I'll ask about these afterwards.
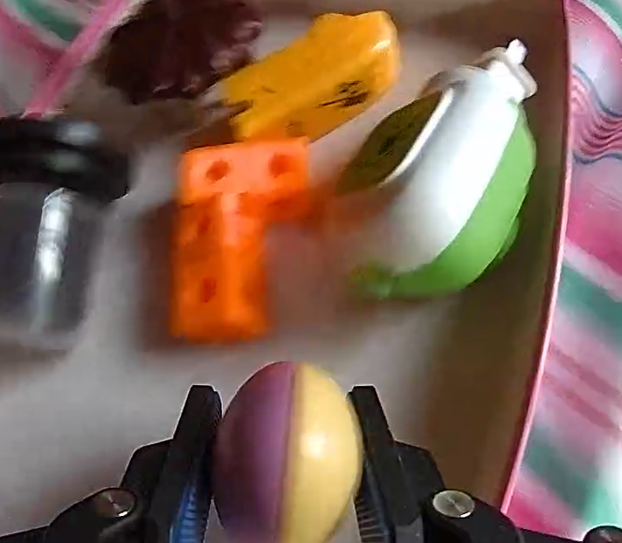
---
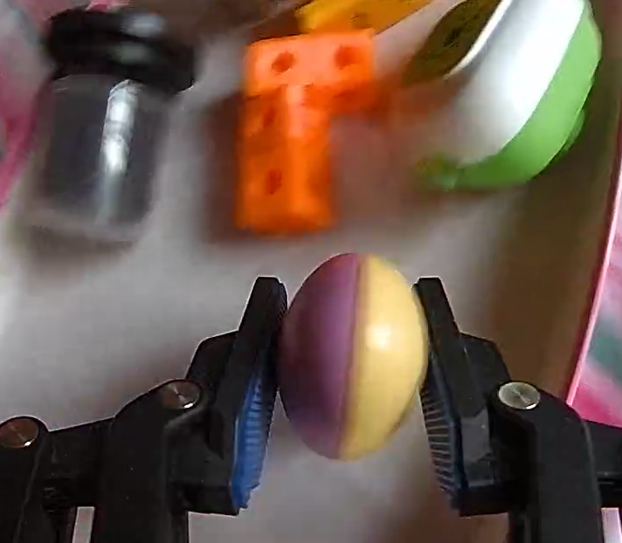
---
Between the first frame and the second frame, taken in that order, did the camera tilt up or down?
Down

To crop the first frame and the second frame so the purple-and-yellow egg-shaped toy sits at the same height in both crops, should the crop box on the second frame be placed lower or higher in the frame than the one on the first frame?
Higher

